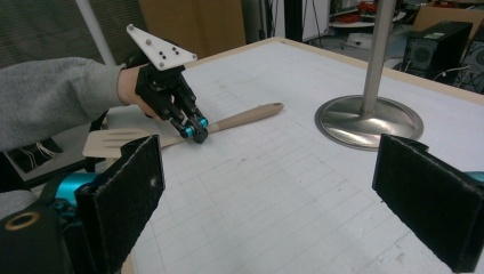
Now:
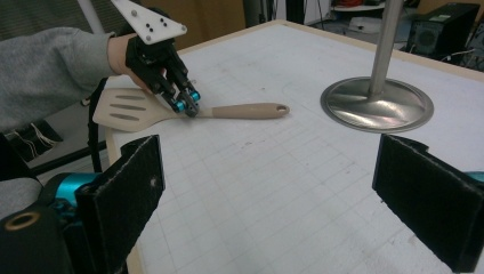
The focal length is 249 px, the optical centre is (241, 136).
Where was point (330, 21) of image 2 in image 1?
[328, 36]
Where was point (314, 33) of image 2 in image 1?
[311, 51]
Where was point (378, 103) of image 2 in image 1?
[370, 121]
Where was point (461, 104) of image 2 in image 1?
[450, 123]
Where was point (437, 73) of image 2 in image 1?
[428, 92]
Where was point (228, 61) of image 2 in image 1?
[227, 77]
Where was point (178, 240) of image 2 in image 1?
[173, 256]
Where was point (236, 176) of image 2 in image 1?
[231, 192]
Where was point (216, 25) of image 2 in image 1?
[217, 40]
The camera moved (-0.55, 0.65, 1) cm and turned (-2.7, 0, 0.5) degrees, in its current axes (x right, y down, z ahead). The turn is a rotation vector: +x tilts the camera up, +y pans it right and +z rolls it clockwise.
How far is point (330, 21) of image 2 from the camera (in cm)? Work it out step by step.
Match in image 1: (328, 36)
Lens distortion: small
With the camera's turn undone = (328, 36) rotated by (2.7, 0, -0.5) degrees = (329, 21)
Shift in x = 329 - 330 = -1 px, too small to triangulate
Depth ≈ 272.2 cm
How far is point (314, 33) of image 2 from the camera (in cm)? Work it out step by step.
Match in image 1: (311, 51)
Lens distortion: small
With the camera's turn undone = (311, 51) rotated by (2.7, 0, -0.5) degrees = (311, 37)
Shift in y = 37 - 33 = 4 px, too small to triangulate
Depth ≈ 62.4 cm
